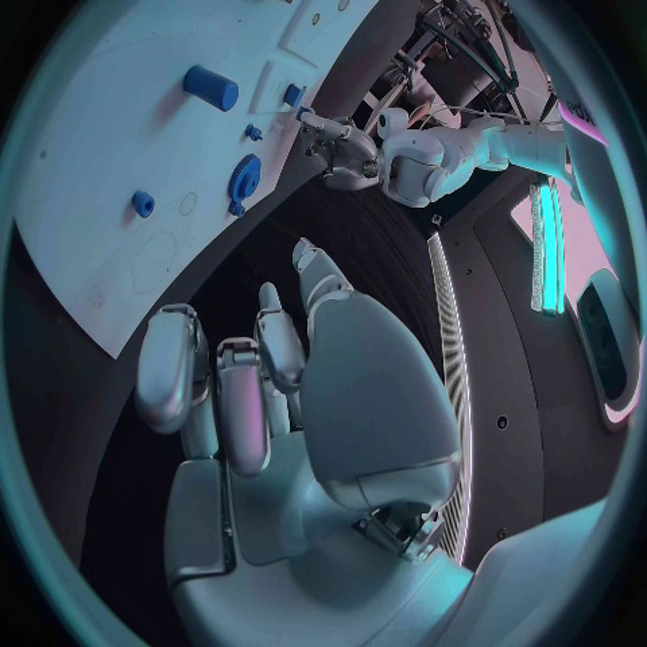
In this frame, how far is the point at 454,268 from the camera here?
1.839 meters

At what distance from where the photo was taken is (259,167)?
0.217m

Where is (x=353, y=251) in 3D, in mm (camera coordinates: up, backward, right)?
(358, -1077, 217)

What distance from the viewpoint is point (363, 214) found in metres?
1.422

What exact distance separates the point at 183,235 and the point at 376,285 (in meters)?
1.053

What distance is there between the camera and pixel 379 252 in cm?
128.9

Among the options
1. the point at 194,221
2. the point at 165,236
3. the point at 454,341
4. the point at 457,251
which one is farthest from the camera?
the point at 457,251

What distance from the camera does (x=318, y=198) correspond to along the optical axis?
109.4 cm

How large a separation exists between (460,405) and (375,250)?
112.2cm

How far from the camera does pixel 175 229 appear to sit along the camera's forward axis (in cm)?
14.9

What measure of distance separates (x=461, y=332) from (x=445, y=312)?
0.297 metres

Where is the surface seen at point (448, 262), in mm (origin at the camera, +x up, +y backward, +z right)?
(649, -1982, 1706)

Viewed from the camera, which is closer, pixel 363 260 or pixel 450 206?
pixel 363 260

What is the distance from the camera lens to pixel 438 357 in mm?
1273

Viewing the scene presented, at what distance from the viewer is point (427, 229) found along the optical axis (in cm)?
245.6

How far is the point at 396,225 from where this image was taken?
189.6cm

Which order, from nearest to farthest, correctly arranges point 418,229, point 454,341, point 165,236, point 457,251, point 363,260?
point 165,236, point 363,260, point 454,341, point 457,251, point 418,229

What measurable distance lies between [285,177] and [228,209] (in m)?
0.216

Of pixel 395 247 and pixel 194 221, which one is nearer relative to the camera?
pixel 194 221

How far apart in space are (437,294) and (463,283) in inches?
12.74

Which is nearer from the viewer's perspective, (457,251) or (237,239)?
(237,239)

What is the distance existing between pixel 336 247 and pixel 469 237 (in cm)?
221.0

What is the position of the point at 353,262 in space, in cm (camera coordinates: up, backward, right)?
(28.7, -102.2, 20.4)
